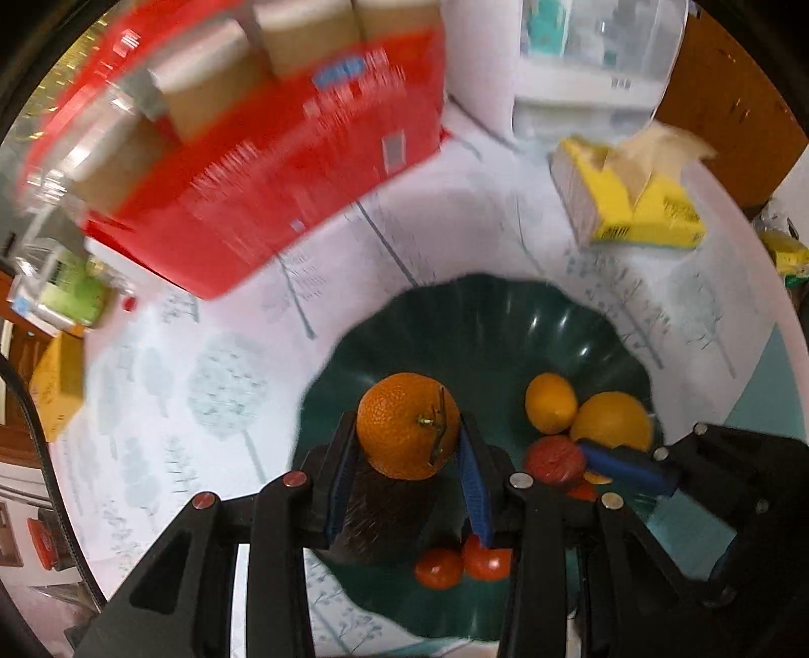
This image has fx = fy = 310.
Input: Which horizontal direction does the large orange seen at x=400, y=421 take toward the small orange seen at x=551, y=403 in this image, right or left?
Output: right
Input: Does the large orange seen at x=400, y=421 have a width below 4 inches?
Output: yep
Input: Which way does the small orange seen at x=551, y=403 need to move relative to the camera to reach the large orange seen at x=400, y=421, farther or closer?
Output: closer
